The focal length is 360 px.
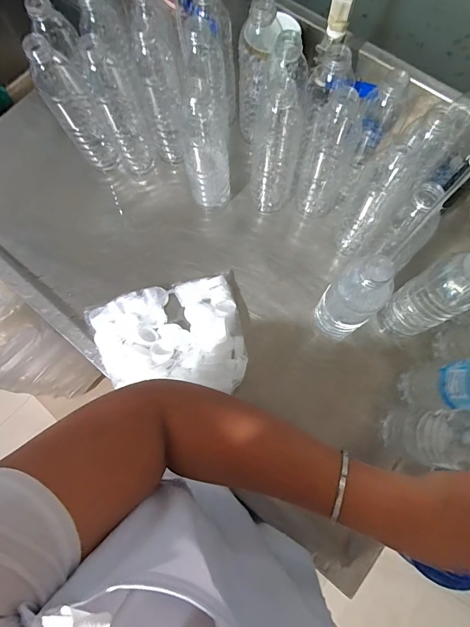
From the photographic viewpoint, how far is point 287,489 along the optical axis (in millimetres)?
282

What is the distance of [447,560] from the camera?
0.875ft

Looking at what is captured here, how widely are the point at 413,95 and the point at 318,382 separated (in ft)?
1.48

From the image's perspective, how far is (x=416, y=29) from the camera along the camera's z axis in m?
0.56

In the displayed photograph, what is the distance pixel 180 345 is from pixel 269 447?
0.25m

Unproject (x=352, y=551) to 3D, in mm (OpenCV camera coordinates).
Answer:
(148, 298, 452)

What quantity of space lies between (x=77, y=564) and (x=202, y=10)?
0.59 meters

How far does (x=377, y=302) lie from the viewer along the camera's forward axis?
1.251 feet

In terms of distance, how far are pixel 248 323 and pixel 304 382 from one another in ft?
0.40

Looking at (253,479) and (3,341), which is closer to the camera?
(253,479)

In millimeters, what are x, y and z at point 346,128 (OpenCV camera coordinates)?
(143, -238, 463)

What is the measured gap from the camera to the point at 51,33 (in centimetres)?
47.9

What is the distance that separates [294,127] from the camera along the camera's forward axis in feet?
1.56

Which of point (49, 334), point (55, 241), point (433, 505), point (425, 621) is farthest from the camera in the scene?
point (425, 621)

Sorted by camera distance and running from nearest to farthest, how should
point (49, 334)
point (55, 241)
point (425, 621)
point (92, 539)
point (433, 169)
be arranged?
point (92, 539) → point (433, 169) → point (55, 241) → point (49, 334) → point (425, 621)

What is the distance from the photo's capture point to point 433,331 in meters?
0.51

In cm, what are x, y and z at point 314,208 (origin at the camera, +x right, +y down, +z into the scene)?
(12.9, -17.0, 58.6)

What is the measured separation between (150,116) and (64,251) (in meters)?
0.25

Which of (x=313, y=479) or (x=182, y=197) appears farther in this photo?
(x=182, y=197)

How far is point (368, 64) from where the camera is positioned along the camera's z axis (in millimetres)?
558

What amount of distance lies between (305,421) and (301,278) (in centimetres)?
21.5

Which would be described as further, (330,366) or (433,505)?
(330,366)

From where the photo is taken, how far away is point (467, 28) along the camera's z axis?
518 mm
